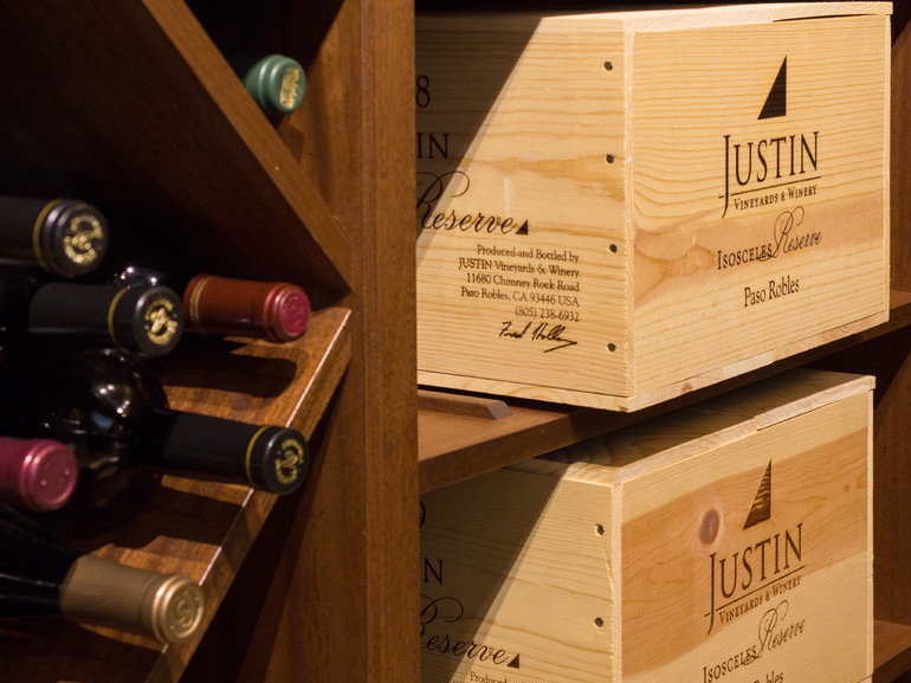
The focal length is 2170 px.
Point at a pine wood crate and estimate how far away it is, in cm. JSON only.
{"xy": [647, 609], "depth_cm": 164.6}
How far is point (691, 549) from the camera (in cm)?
169.9
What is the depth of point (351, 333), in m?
1.360
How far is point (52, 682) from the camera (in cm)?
127.6
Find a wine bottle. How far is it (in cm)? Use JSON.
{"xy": [236, 304], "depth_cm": 127.9}
